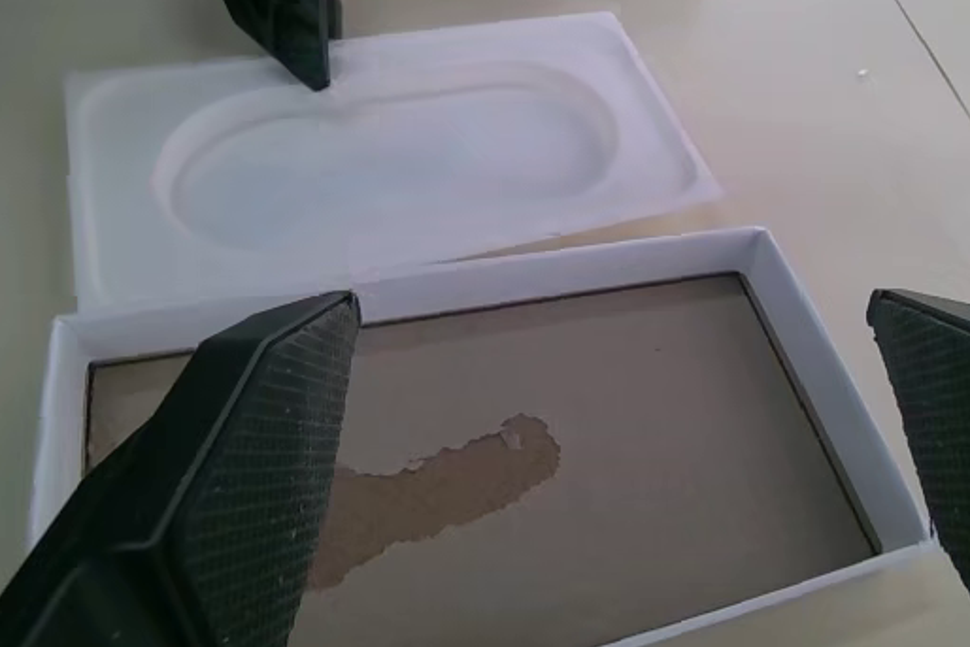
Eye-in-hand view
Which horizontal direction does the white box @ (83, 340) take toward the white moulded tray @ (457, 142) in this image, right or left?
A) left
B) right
B
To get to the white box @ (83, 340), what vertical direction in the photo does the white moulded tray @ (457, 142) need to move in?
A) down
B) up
A
